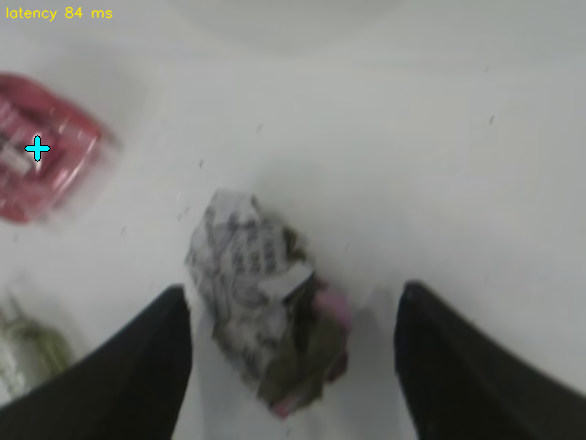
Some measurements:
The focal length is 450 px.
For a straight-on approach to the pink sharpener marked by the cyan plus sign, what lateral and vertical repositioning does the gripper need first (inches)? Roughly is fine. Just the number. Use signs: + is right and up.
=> (-3, 1)
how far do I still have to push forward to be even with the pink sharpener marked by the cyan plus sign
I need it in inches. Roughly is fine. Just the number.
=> 1
